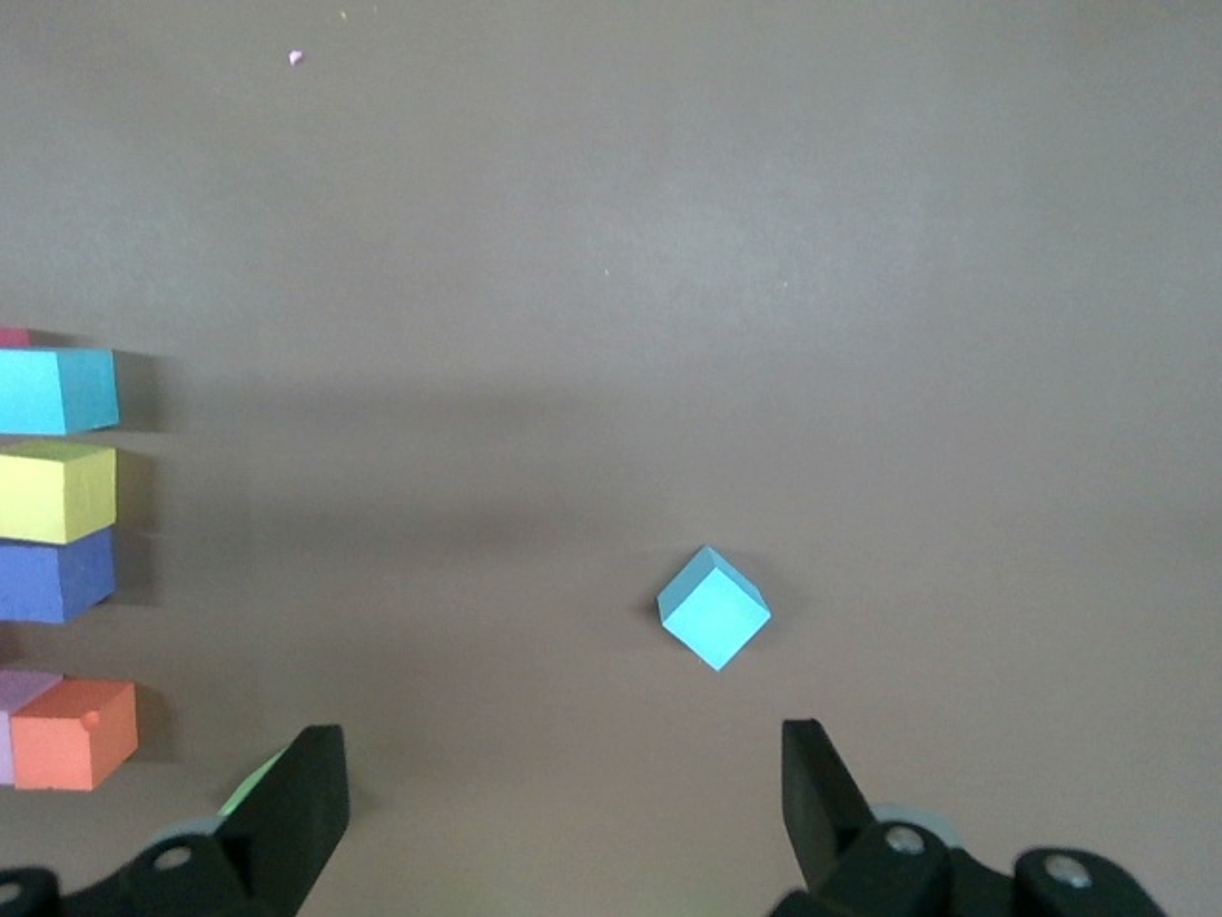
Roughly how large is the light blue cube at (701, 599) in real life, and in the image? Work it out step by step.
Real span ≈ 7.6 cm
Edges: (676, 576), (748, 641)
Span in pixels = √((748 − 676)² + (641 − 576)²) = 97 px
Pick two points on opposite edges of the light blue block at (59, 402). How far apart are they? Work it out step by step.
Real span ≈ 5.9 cm
Edges: (59, 350), (59, 434)
Span in pixels = 434 − 350 = 84 px
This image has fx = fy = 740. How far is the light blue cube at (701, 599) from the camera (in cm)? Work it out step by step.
Distance = focal length × real span / span in pixels = 740 × 7.6 / 97 = 58.0 cm
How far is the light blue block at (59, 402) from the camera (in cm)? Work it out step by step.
Distance = focal length × real span / span in pixels = 740 × 5.9 / 84 = 52.0 cm
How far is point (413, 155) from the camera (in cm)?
54.5
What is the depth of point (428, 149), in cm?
54.4
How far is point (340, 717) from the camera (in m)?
0.631
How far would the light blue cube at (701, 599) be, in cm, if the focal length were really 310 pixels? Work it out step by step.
Distance = focal length × real span / span in pixels = 310 × 7.6 / 97 = 24.3 cm
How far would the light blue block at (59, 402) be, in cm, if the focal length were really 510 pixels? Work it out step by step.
Distance = focal length × real span / span in pixels = 510 × 5.9 / 84 = 35.8 cm
